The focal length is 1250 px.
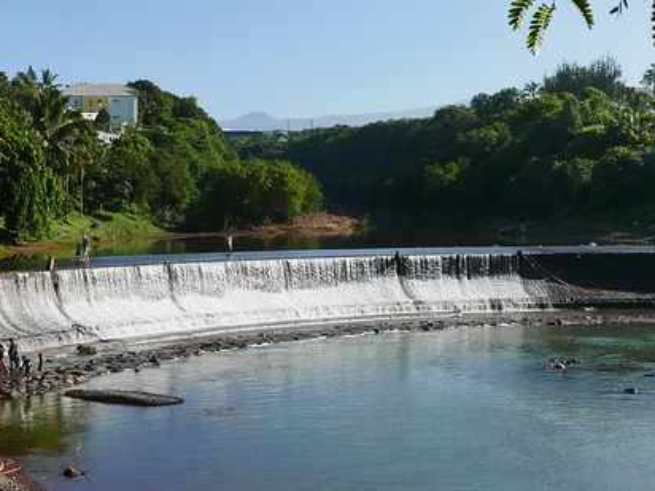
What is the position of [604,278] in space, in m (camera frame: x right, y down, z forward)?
(10.22, 1.23, 46.86)

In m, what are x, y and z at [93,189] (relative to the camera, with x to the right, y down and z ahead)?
(-14.04, -3.33, 74.04)

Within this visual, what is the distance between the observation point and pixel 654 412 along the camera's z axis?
1025 inches

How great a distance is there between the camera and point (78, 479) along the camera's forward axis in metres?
20.0

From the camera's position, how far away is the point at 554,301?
45.5m

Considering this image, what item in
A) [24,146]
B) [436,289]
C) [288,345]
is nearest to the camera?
[288,345]

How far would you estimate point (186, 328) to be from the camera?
37500 millimetres

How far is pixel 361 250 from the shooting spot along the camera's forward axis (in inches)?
2241

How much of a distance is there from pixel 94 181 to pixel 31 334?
1666 inches

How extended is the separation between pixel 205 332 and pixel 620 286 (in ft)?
56.2

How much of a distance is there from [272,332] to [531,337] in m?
7.70

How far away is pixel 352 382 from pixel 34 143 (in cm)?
3206

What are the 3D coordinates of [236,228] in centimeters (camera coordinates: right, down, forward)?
(-568, -108, 7717)

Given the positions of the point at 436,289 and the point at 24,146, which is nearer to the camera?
the point at 436,289

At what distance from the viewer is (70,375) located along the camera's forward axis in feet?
94.1

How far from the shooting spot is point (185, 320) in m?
37.7

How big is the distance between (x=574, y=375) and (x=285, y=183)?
49.4 meters

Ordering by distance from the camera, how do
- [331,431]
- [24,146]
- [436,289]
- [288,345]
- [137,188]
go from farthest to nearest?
[137,188] > [24,146] > [436,289] > [288,345] > [331,431]

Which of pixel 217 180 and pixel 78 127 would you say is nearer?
pixel 78 127

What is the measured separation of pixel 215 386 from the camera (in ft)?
92.3

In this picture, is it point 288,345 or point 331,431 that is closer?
point 331,431

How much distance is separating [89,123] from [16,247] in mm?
13455

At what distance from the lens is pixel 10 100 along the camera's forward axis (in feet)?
219
